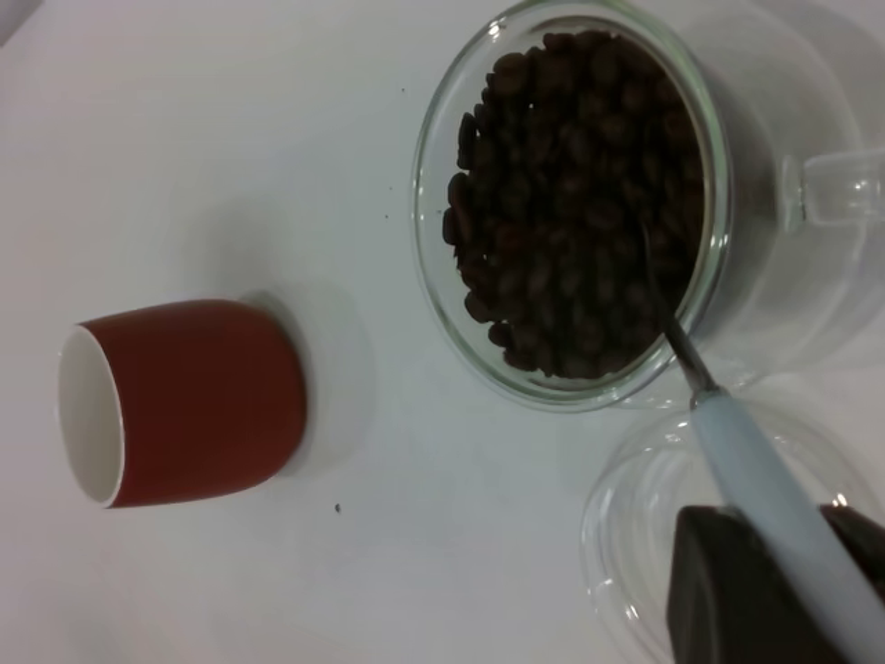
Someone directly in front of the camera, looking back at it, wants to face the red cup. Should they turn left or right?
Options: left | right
right
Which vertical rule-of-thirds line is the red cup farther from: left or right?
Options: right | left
right
